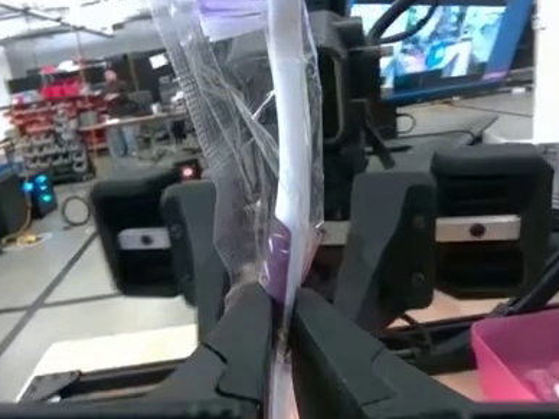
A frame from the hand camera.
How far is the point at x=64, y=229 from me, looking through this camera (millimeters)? 4073 mm
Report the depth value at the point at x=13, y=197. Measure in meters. 3.97 m
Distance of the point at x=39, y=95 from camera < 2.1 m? no
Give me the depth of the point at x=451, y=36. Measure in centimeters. 93 cm
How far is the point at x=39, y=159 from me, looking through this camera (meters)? 4.97 m
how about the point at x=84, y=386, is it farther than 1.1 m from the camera no
